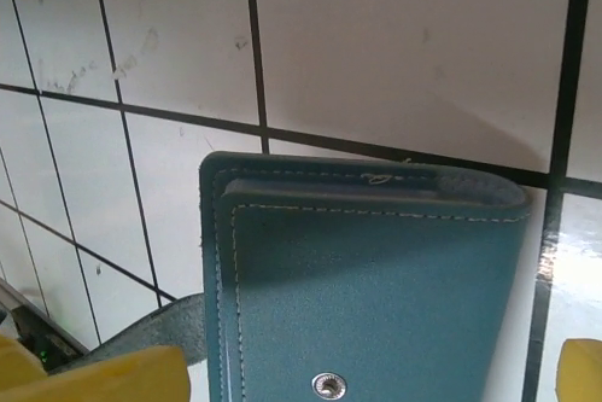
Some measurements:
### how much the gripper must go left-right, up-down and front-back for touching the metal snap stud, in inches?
left 0.4, down 1.1, forward 0.8

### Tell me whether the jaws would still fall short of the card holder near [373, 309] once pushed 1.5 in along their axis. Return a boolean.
False

